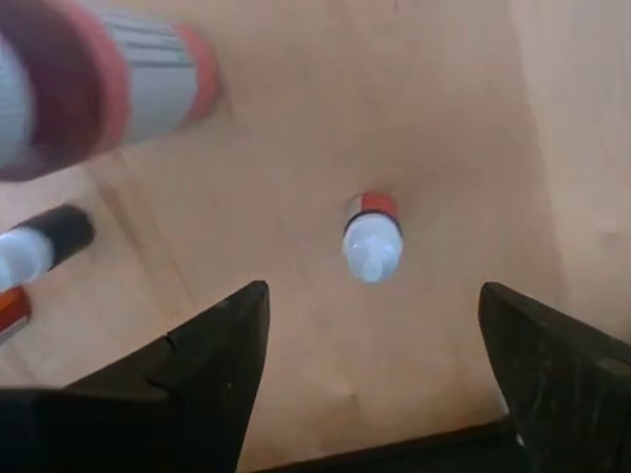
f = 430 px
Query: how far from the red-filled bottle at (118, 66) are the gripper tips right now
(Unit: centimeters) A rough figure will do. Tell me briefly.
Result: From the end effector fingertips to the red-filled bottle at (118, 66) it is 8 cm.
